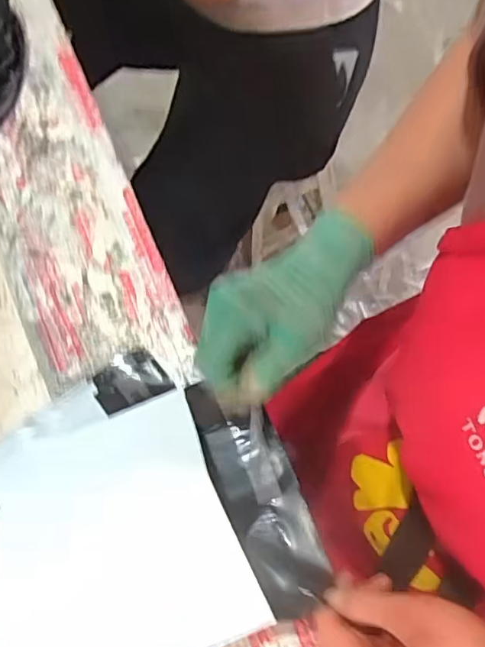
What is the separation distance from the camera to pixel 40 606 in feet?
1.010

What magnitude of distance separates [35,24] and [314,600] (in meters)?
0.578

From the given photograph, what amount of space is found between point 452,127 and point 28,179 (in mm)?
350

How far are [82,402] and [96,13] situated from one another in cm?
71.8

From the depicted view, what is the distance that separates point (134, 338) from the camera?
436 millimetres

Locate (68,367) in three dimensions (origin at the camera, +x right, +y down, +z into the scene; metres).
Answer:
(-0.137, 0.046, 0.431)

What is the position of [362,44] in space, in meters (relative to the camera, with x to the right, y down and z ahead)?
(0.191, -0.383, 0.907)

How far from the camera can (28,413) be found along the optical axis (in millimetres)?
413

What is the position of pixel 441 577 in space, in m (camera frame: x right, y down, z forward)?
(0.151, 0.193, 0.333)

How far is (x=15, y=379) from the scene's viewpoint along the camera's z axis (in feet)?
1.411

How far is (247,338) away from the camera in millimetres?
342

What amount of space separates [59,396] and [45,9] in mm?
379

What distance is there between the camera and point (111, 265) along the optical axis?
1.527ft

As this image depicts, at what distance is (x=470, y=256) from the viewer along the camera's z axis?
0.876 ft

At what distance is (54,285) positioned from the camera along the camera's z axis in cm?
46.4

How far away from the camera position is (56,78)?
56.8cm
